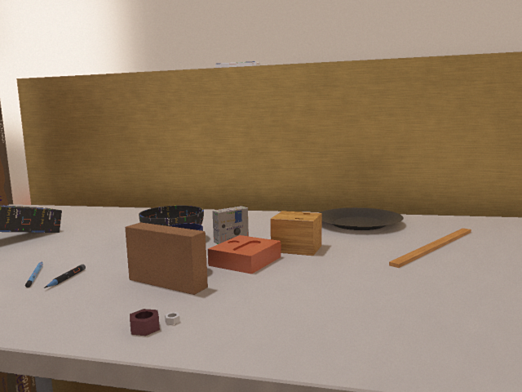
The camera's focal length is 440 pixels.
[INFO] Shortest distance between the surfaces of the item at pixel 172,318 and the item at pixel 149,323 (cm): 0.8 centimeters
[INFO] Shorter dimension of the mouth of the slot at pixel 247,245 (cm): 2.3 centimeters
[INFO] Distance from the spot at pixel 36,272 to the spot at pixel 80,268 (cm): 6.6 centimeters
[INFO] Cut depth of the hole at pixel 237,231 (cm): 1.8 centimeters
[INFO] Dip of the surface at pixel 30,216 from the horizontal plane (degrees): 90°
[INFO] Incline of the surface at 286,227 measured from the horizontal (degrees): 90°
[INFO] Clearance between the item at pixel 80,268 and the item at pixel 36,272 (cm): 2.8 centimeters
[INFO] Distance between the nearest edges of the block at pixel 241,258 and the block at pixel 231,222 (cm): 5.6 centimeters
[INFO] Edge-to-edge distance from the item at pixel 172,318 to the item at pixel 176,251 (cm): 7.4 centimeters
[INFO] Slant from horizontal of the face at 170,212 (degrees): 80°
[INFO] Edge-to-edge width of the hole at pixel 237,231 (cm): 1.6 centimeters
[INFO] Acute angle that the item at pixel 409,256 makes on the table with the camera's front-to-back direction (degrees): 46°
